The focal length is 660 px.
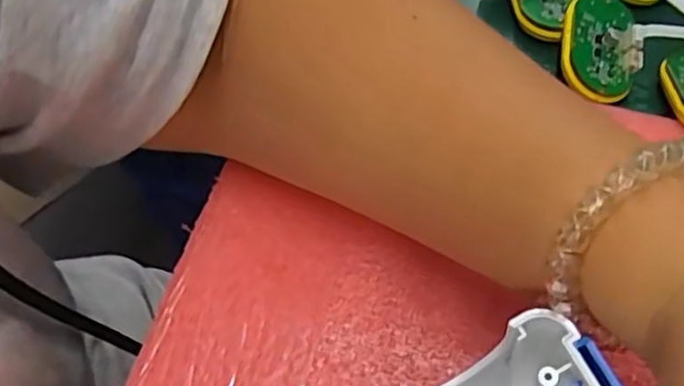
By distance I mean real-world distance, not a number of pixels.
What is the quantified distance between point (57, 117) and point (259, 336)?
0.091 m

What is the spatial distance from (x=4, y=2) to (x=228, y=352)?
119 millimetres

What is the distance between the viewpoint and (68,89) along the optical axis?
0.676ft

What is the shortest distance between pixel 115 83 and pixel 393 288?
110 mm

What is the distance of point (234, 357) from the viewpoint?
0.749 feet

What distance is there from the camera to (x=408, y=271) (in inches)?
9.45

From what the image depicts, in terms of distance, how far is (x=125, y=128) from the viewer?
0.232 m

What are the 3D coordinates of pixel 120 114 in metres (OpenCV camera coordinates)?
(-0.067, -0.024, 0.225)

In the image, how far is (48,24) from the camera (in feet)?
0.645

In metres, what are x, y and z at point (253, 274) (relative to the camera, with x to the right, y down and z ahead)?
(-0.030, 0.029, 0.244)

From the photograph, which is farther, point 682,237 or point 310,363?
point 310,363

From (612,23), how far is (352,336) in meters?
0.179

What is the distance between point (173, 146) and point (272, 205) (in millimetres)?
42

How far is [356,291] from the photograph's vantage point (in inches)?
9.35

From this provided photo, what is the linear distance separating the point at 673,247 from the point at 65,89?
16.9cm

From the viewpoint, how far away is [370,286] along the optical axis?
238mm

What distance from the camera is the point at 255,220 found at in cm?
25.9

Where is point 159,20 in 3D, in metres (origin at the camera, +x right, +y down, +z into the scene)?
(-0.052, -0.050, 0.210)

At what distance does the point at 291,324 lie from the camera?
0.233 metres

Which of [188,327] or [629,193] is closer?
[629,193]
